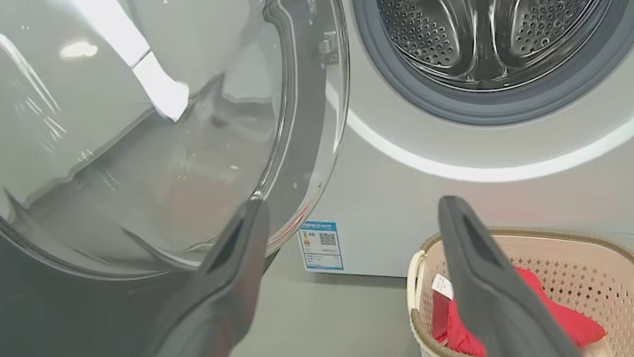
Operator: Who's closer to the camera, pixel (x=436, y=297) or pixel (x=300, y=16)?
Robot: Pixel (x=300, y=16).
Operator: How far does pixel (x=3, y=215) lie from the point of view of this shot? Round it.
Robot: 0.23 meters.
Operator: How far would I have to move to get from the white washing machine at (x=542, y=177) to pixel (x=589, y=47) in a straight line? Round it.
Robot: 0.17 meters.
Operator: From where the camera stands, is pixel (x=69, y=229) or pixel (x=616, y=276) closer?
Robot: Pixel (x=69, y=229).
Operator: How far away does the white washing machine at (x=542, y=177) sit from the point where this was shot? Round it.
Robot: 0.54 meters.
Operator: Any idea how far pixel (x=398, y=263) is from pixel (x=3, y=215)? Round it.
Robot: 0.51 meters.
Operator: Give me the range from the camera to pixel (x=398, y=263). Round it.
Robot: 0.64 meters.
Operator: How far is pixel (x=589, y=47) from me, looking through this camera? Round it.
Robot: 0.46 meters.
